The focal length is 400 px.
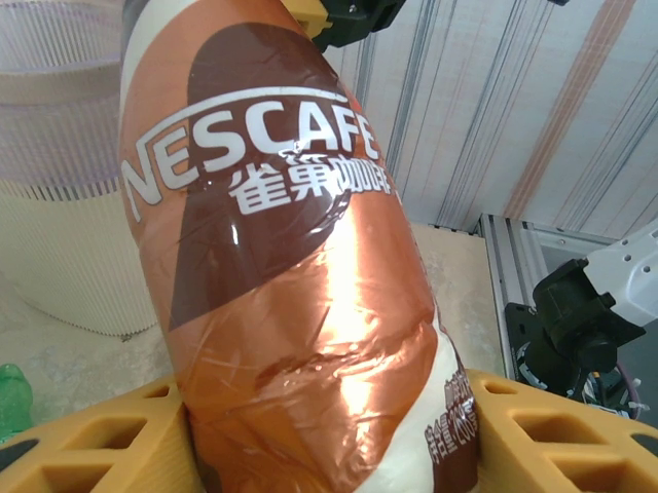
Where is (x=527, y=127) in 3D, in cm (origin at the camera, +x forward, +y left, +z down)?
(60.5, -30.9, -17.7)

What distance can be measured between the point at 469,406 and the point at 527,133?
25.17 inches

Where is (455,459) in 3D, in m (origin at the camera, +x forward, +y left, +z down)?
(0.067, -0.022, 0.037)

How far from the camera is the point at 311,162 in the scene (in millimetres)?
70

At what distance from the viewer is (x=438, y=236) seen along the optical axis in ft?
2.135

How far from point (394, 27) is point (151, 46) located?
564mm

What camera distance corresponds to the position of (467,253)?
629 millimetres

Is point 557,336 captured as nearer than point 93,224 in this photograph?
No

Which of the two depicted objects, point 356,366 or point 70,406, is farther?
point 70,406

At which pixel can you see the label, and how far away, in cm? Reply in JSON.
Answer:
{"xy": [288, 288], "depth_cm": 6.4}

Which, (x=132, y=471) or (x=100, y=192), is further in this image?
(x=100, y=192)

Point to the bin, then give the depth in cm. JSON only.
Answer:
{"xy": [62, 257], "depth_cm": 36.0}

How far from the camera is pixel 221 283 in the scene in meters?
0.066

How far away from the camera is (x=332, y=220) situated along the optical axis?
68 millimetres

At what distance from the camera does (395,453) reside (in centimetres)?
6.0

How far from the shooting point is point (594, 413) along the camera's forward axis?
6.8 cm

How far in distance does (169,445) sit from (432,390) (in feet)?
0.151

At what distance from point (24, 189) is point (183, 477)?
1.050ft

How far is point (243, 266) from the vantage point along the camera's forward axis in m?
0.066
